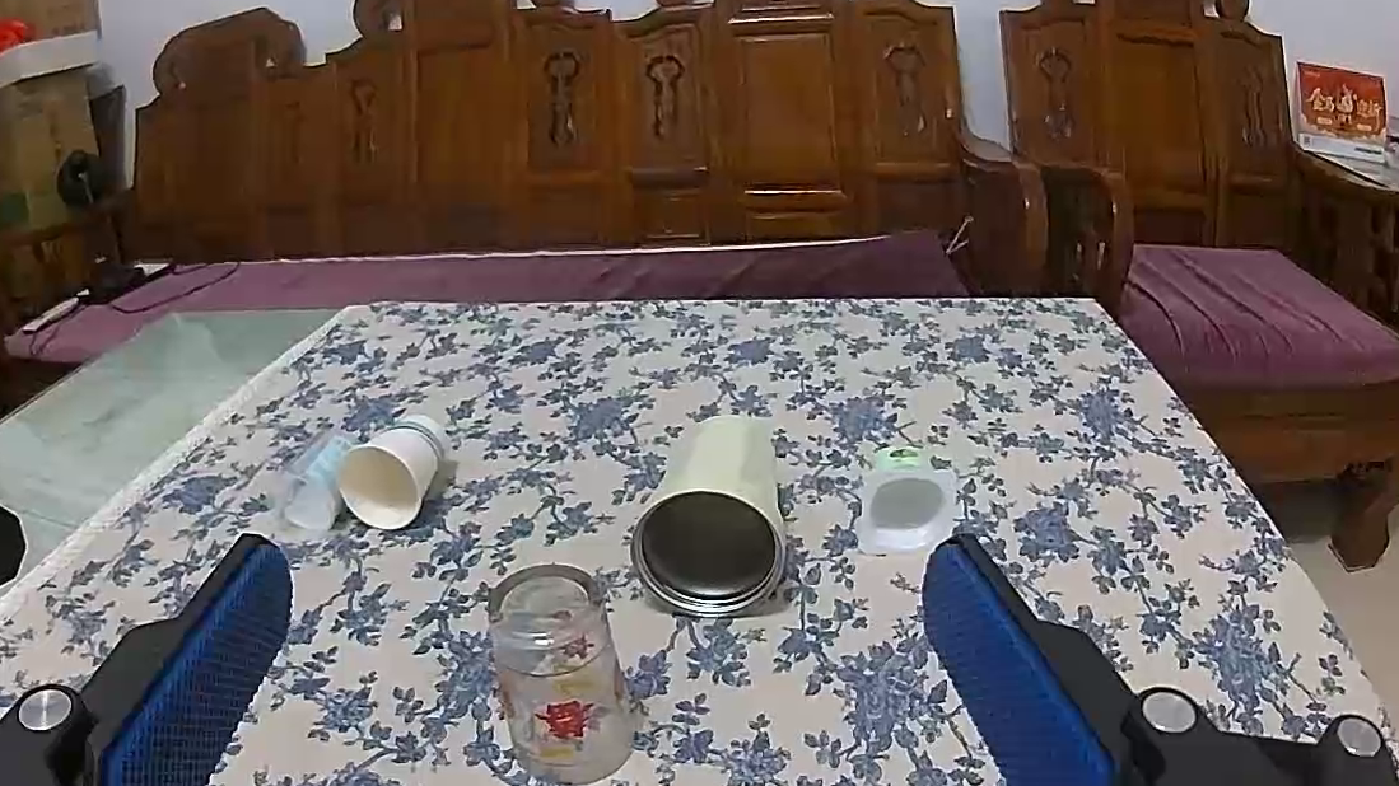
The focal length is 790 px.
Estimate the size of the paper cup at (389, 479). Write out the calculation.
True span ≈ 9.5 cm
Edges: (348, 506), (449, 443)
Span in pixels = √((449 − 348)² + (506 − 443)²) = 119 px
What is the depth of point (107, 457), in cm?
71.0
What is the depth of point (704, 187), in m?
1.559
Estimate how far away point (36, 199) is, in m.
1.677
